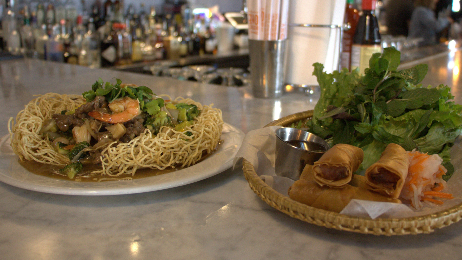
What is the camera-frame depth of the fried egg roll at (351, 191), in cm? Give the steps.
Edge pixels: (295, 181), (400, 202)
True span across the view ≈ 13.6 cm
Apparent span = √((400 − 295)² + (202 − 181)²) = 107 px
Focal length ≈ 420 px
Depth = focal length × true span ÷ apparent span = 420 × 13.6 ÷ 107 = 53.4 cm
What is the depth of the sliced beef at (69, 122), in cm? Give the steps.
Edge pixels: (55, 122), (83, 122)
True span across the view ≈ 5.0 cm
Apparent span = 83 − 55 = 28 px
Depth = focal length × true span ÷ apparent span = 420 × 5.0 ÷ 28 = 75.0 cm
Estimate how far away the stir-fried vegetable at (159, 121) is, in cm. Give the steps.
Edge pixels: (146, 127), (167, 113)
True span across the view ≈ 4.5 cm
Apparent span = √((167 − 146)² + (127 − 113)²) = 25 px
Depth = focal length × true span ÷ apparent span = 420 × 4.5 ÷ 25 = 75.6 cm
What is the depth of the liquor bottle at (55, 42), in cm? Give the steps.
Edge pixels: (55, 23), (55, 61)
True span across the view ≈ 24.4 cm
Apparent span = 61 − 23 = 38 px
Depth = focal length × true span ÷ apparent span = 420 × 24.4 ÷ 38 = 269.7 cm
